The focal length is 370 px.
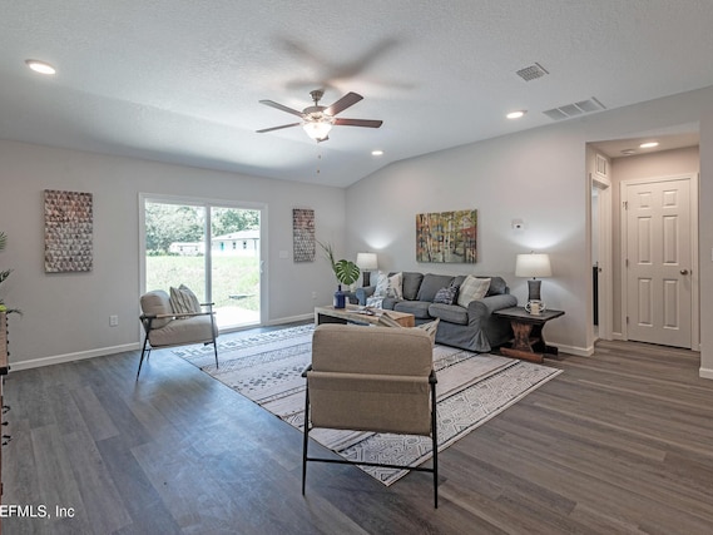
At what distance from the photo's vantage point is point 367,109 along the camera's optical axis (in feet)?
13.0

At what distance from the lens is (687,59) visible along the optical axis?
3.09 metres

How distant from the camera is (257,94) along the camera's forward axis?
11.3 feet

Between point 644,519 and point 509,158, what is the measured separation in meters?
4.23

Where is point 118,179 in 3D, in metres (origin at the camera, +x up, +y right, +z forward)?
(1.10, -3.00, 4.53)

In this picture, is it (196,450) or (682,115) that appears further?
(682,115)

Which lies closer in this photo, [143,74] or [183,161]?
[143,74]

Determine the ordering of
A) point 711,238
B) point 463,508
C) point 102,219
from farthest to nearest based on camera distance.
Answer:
point 102,219, point 711,238, point 463,508

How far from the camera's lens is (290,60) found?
112 inches

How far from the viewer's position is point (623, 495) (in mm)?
2004

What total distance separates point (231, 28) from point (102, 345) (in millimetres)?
3982

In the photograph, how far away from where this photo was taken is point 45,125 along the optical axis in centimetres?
365

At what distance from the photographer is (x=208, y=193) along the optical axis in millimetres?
5410

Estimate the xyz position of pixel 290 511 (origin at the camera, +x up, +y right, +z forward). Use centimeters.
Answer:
(-122, -33, 184)

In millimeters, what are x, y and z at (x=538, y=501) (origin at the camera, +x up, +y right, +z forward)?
(-1199, 926, 1948)

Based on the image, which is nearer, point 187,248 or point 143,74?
point 143,74

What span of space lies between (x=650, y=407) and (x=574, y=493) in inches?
62.5

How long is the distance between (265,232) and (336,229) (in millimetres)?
1609

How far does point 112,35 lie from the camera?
2413 mm

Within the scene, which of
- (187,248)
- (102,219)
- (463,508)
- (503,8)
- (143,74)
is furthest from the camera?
(187,248)

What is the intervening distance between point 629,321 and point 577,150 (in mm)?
2462

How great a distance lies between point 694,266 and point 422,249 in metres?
3.30

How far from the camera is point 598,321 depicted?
211 inches
